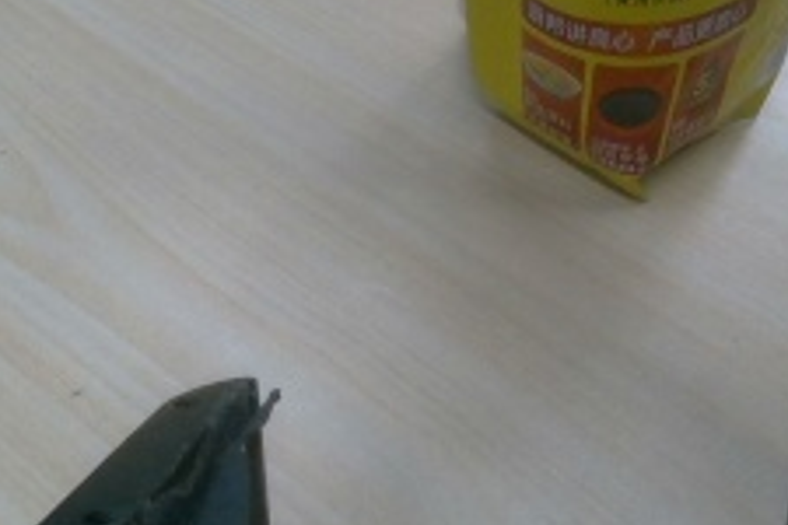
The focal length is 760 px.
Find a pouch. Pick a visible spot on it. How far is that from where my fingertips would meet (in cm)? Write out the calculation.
Where the fingertips would meet: pixel (517, 415), depth ~ 11.2 cm
Pouch: pixel (635, 57), depth ~ 14.4 cm
Ahead = object depth - fingertip depth = 14.4 - 11.2 = 3.2 cm
Right of the fingertips ~ 2.5 cm
Down from the fingertips ~ -6.6 cm
Straight-line distance = sqrt(ahead**2 + right**2 + down**2) = sqrt(3.2**2 + 2.5**2 + (-6.6)**2) = 7.7 cm
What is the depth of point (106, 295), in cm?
15.5
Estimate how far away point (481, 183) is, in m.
0.176
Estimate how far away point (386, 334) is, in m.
0.153
